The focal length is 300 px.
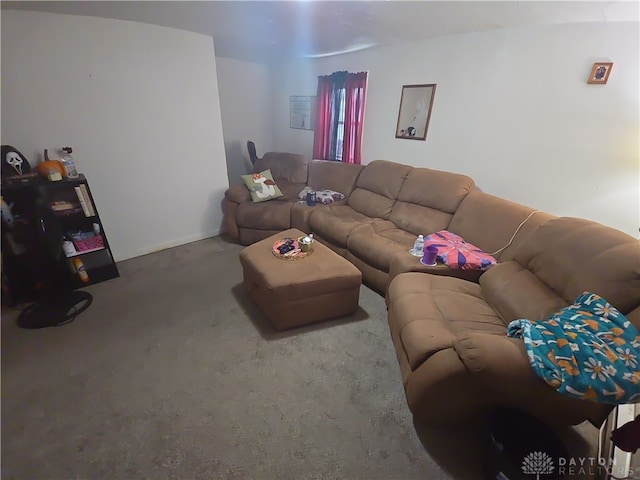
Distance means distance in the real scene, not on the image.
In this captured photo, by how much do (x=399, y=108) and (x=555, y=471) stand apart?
10.1 feet

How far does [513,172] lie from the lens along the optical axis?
2.54 metres

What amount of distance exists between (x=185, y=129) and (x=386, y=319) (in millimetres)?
2679

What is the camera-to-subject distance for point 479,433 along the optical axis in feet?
4.75

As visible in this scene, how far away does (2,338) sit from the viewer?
196cm

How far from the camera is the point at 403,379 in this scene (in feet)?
4.89

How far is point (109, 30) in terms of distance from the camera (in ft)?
8.07

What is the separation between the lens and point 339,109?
3846 millimetres

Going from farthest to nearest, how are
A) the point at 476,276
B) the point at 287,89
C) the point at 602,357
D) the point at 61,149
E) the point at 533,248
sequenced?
the point at 287,89 → the point at 61,149 → the point at 476,276 → the point at 533,248 → the point at 602,357

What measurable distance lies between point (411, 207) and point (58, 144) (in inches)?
119

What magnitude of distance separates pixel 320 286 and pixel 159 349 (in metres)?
1.08

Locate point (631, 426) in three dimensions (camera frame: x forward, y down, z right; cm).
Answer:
(103, 64, 106)

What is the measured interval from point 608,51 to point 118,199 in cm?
397

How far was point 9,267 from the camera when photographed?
2.23 metres

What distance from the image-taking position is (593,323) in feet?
3.77

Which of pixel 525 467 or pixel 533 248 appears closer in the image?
pixel 525 467

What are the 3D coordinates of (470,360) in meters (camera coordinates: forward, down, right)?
(1.13, 0.45, 0.56)

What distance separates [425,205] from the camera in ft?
9.02

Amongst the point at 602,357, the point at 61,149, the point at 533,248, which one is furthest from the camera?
the point at 61,149

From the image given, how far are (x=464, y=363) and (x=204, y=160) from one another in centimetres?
313

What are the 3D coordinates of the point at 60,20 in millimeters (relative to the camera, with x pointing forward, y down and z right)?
(2242, -1627, -1924)

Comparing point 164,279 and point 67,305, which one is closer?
point 67,305

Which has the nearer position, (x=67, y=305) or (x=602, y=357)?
(x=602, y=357)
